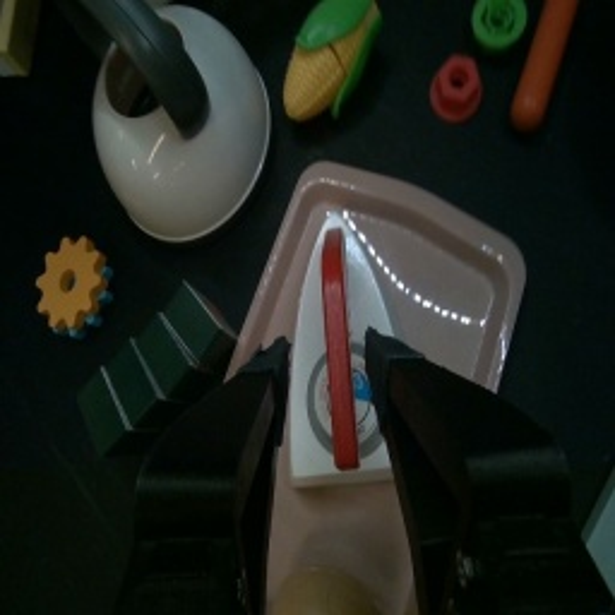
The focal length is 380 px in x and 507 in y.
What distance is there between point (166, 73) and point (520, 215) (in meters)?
0.209

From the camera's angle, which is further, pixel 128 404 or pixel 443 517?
pixel 128 404

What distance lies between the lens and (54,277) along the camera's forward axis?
26.7 centimetres

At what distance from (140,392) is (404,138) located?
0.679ft

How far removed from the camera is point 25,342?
281 millimetres

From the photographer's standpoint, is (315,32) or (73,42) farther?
(73,42)

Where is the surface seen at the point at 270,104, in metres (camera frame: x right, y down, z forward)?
(-0.029, -0.112, 0.279)

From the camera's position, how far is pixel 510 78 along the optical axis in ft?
0.808

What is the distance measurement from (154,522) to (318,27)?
23.4 centimetres

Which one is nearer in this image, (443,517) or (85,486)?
(443,517)

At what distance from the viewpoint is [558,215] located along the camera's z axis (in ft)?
0.736

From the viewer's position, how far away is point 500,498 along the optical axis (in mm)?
71

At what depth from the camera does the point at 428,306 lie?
22.9cm

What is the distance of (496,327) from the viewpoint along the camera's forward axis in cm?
21.6

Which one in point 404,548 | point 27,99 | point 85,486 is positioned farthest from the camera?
point 27,99

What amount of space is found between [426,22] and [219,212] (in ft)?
0.585

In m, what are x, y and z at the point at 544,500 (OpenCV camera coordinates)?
(0.045, 0.028, 0.071)

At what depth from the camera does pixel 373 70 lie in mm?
268

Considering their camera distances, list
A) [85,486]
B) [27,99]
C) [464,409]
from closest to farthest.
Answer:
[464,409] → [85,486] → [27,99]

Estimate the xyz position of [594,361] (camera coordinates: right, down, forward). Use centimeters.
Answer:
(15.8, 2.3, 20.7)

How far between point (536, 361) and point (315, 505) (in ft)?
0.463

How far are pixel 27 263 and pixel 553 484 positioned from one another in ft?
1.162

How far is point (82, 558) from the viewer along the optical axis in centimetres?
24.1
